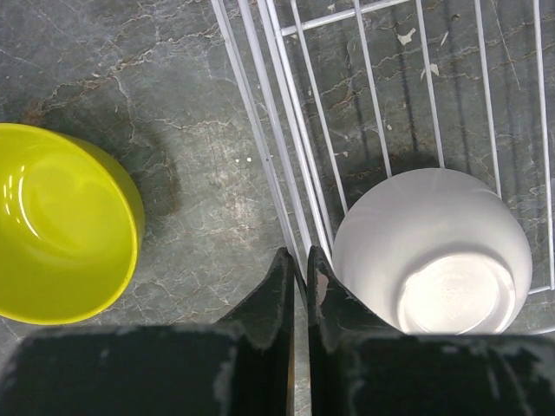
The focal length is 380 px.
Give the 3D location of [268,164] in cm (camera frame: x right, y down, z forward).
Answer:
(-0.5, -2.8, 23.9)

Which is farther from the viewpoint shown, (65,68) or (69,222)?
(69,222)

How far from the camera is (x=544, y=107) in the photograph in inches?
8.55

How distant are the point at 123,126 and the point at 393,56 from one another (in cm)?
16.8

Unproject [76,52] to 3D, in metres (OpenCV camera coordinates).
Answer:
(-0.116, -0.091, 0.226)

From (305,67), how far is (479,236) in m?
0.134

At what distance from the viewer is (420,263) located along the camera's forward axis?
6.67 inches

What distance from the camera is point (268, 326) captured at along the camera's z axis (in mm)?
76

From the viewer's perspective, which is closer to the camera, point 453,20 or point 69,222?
point 453,20

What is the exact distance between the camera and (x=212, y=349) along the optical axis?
3.3cm

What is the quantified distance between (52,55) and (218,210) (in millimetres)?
131

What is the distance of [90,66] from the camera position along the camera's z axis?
0.228m

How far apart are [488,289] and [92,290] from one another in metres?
0.221

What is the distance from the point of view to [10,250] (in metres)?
0.243

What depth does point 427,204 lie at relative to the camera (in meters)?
0.179

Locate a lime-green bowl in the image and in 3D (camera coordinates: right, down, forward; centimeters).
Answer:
(29, 221), at (-15.6, 0.9, 24.9)

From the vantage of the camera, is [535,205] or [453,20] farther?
[535,205]

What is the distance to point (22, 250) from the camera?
24.7 cm
